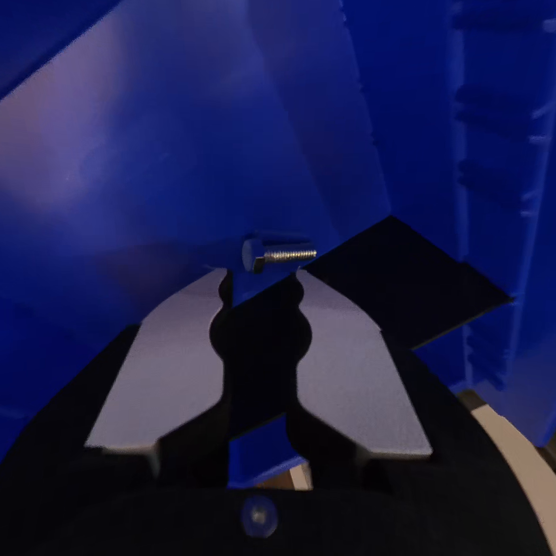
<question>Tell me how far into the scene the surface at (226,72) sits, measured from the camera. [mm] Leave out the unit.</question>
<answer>120</answer>
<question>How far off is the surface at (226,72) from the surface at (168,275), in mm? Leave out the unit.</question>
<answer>94</answer>
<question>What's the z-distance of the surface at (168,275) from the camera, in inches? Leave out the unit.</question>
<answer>6.5</answer>
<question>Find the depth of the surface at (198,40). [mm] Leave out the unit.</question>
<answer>112</answer>
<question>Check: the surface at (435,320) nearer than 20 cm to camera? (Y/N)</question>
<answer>Y.</answer>
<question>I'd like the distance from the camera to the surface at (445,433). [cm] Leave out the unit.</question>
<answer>6.6</answer>
